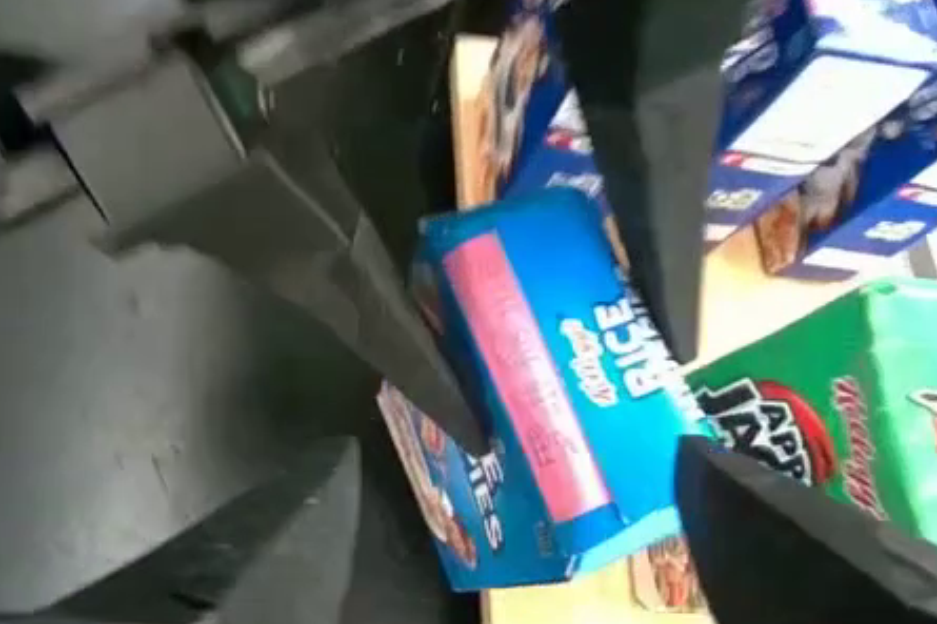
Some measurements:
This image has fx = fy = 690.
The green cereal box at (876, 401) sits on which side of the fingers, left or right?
Right for the green cereal box at (876, 401).
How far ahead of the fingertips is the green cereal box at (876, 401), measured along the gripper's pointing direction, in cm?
Around 4.1 centimetres forward.
